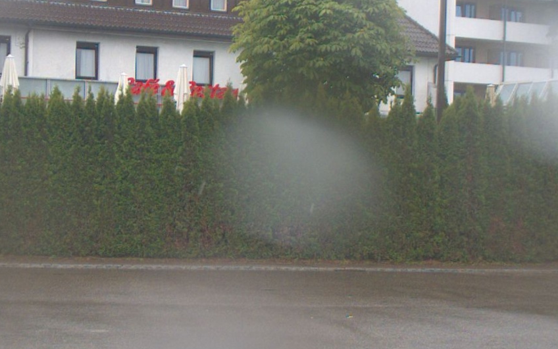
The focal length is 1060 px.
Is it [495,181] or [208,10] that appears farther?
[208,10]

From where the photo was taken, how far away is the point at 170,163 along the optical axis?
64.2ft

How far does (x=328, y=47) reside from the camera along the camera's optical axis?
21591 mm

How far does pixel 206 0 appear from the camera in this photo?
1795 inches

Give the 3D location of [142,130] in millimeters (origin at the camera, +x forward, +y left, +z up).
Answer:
(19541, 2527, 775)

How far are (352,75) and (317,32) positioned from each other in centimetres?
126

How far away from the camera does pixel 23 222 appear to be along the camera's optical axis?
19.1 m

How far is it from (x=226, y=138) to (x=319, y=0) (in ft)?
14.2

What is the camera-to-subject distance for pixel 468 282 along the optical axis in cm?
2061

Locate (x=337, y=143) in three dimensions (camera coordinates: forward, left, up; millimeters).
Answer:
(20123, -1083, 555)

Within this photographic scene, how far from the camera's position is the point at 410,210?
20312 mm

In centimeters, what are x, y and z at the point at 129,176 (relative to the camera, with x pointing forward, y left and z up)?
(1946, 276, -3)

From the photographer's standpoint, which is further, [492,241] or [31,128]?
[492,241]

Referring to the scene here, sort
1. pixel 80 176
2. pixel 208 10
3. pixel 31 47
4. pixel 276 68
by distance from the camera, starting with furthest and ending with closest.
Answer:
1. pixel 208 10
2. pixel 31 47
3. pixel 276 68
4. pixel 80 176

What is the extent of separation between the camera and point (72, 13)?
42.2 metres

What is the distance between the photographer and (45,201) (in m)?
19.1

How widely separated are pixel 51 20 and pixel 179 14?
19.4ft

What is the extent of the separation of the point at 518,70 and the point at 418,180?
54.3 meters

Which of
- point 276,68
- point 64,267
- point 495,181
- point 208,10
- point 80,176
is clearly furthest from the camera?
point 208,10

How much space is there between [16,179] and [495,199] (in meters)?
9.00

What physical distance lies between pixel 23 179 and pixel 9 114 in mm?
1174

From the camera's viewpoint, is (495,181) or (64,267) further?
(495,181)

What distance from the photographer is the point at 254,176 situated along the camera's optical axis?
1983cm
